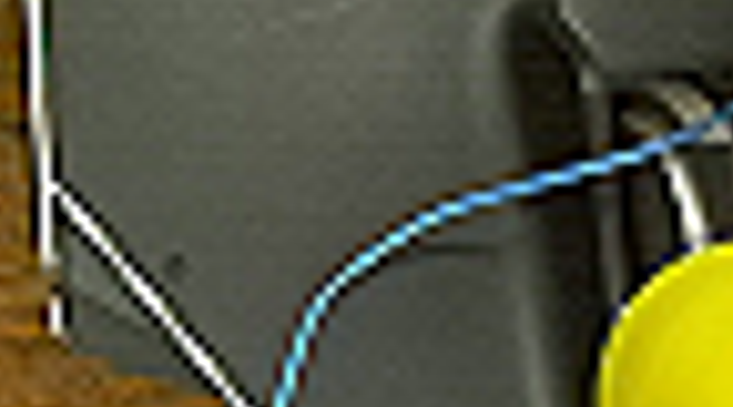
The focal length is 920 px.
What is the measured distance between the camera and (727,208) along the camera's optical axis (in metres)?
0.315

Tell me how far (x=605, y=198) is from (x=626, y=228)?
0.048ft

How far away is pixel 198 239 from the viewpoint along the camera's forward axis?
39.1 cm

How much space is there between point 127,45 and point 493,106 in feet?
0.519

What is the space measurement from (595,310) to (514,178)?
0.066m

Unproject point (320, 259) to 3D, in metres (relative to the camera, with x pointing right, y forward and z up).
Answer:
(-0.018, 0.392, -0.023)

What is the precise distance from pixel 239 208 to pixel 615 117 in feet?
0.524

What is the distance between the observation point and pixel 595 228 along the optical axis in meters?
0.375

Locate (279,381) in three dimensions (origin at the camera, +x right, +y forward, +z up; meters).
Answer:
(-0.033, 0.385, -0.071)

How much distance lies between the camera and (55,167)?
1.282ft

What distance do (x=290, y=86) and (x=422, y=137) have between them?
0.061 meters

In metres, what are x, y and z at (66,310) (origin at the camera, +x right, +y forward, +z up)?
(-0.138, 0.457, -0.049)

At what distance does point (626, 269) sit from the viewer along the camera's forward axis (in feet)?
1.199

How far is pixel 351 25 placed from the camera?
40.8cm

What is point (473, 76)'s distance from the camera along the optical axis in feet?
1.337

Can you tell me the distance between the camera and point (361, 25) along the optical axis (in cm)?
40.8

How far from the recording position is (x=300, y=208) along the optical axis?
15.55 inches

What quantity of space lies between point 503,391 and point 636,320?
19.1 centimetres
